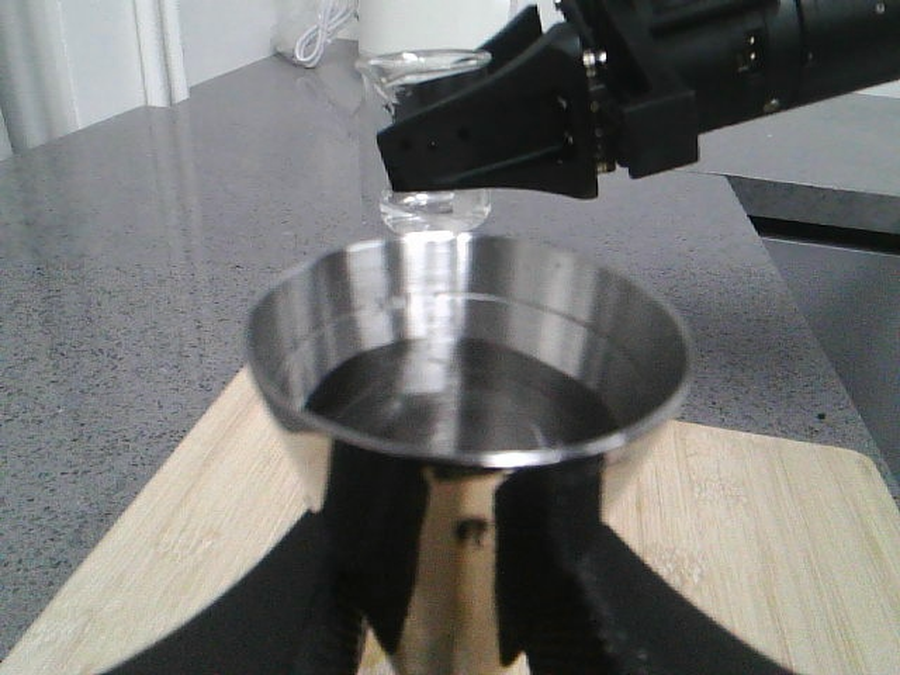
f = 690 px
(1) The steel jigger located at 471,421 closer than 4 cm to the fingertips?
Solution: Yep.
